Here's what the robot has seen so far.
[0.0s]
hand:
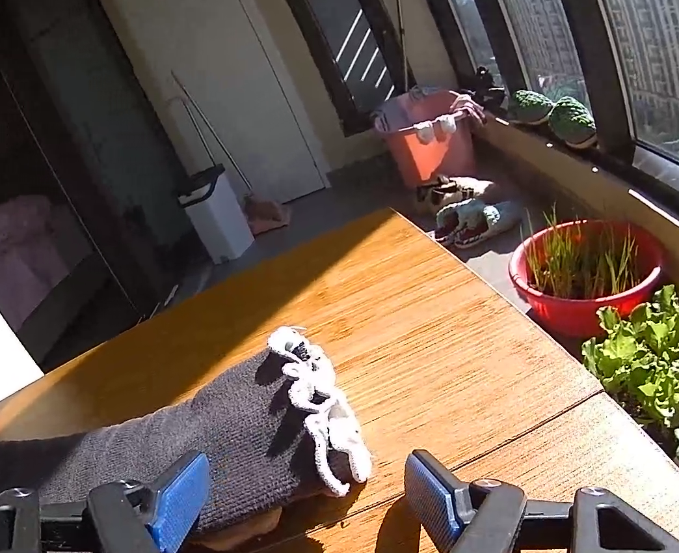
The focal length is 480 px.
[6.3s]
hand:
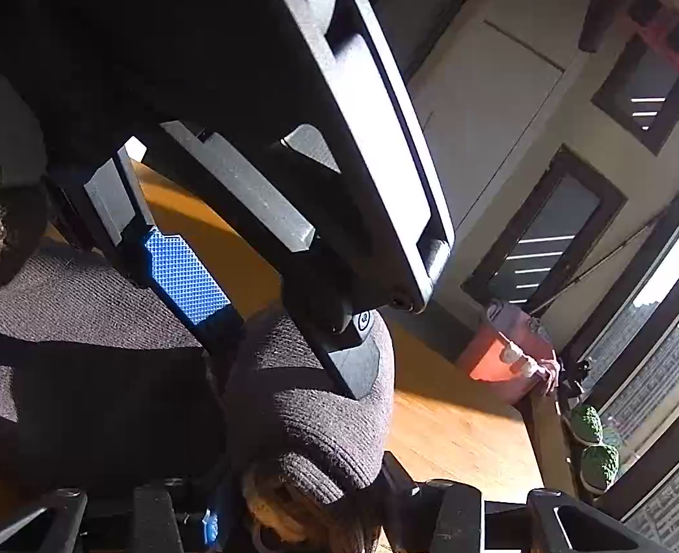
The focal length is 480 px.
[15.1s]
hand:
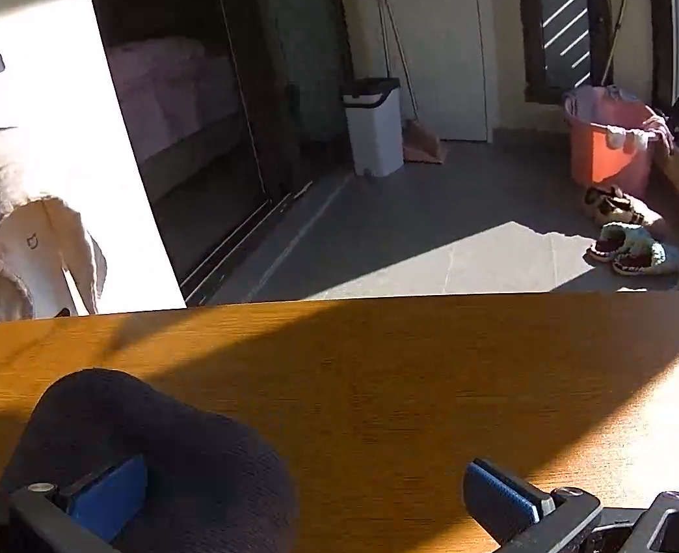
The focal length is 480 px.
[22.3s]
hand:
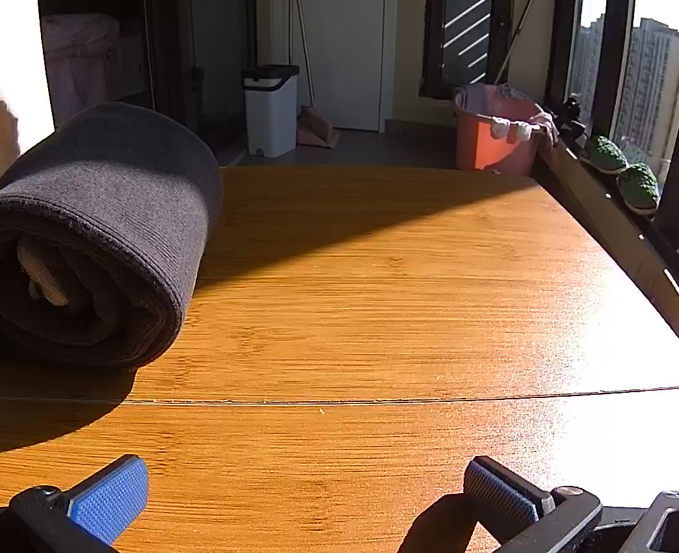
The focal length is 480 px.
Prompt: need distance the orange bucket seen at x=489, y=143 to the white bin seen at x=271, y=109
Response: 89.9 cm

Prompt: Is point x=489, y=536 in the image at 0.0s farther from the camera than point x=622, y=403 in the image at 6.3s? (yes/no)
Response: no

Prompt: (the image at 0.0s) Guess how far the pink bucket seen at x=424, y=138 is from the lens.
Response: 179.0 cm

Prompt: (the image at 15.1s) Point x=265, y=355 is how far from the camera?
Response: 27.4 cm

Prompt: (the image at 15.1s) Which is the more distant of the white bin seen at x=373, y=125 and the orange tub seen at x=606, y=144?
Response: the white bin

